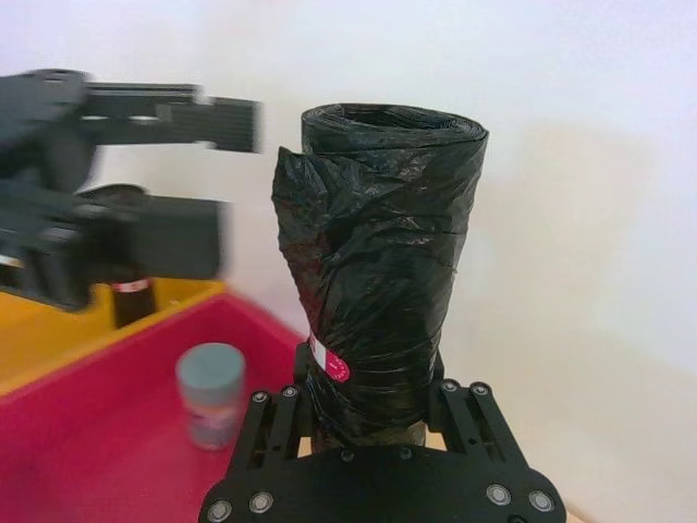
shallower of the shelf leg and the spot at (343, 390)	not in view
the roll observed depth (inches)	3.9
